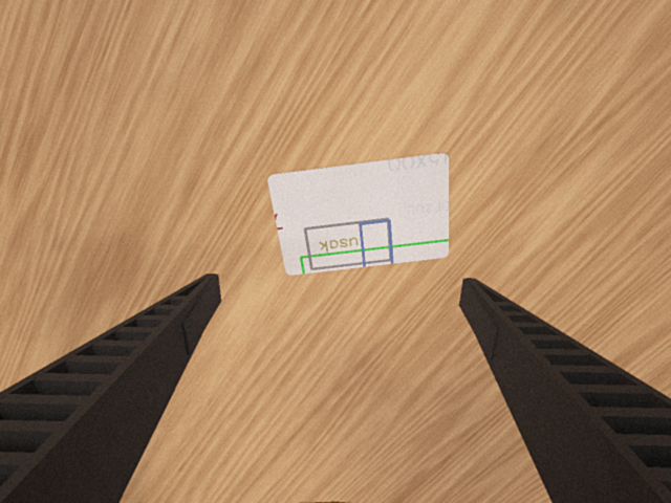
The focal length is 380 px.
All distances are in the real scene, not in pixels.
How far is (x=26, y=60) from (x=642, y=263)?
30.9 cm

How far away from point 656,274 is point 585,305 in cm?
3.9

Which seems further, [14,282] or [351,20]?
[14,282]

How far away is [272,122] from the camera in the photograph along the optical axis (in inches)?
6.67

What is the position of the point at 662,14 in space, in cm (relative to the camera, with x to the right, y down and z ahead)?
(13.4, -9.7, 15.4)

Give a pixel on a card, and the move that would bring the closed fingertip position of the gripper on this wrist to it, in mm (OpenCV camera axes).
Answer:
(363, 214), offset (12, -32, 54)

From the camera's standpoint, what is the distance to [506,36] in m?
0.16

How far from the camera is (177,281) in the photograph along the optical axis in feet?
0.66

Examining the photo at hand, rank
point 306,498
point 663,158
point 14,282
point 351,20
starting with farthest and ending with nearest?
1. point 306,498
2. point 14,282
3. point 663,158
4. point 351,20

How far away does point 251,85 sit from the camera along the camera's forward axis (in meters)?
0.16

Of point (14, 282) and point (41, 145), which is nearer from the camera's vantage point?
point (41, 145)

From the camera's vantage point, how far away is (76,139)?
171 millimetres

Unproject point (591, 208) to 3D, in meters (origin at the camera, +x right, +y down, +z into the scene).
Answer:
(0.128, -0.022, 0.188)

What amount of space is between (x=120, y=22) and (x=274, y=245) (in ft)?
0.37

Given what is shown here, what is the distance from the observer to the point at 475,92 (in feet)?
0.54

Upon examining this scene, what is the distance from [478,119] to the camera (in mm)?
170

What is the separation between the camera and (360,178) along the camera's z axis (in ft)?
0.59

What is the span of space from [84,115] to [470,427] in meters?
0.28
